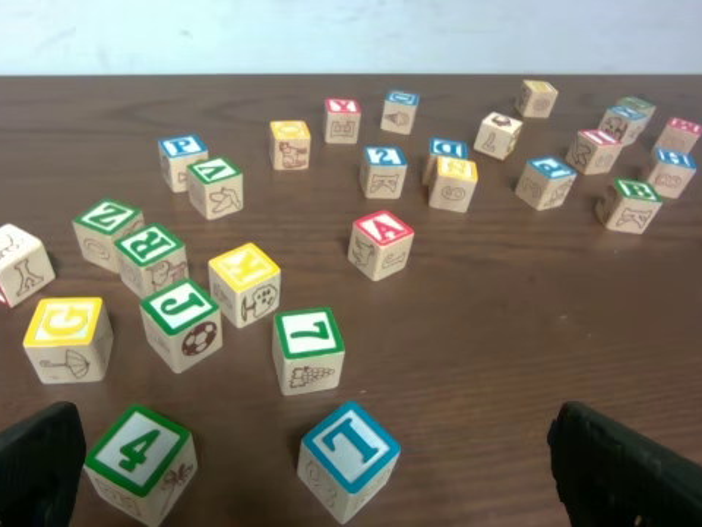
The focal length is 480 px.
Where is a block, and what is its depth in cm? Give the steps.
Position in the image: (350, 453)
Edge pixels: (312, 491), (381, 428)
Size in the image = √((381 − 312)² + (491 − 428)²) = 93 px
Real size ≈ 3.9 cm
Distance from the camera = focal length × real size ÷ size in the image = 480 × 3.9 ÷ 93 = 20.1 cm
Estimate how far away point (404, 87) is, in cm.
56.0
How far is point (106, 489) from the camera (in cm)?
18.3
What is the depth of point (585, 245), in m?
0.35
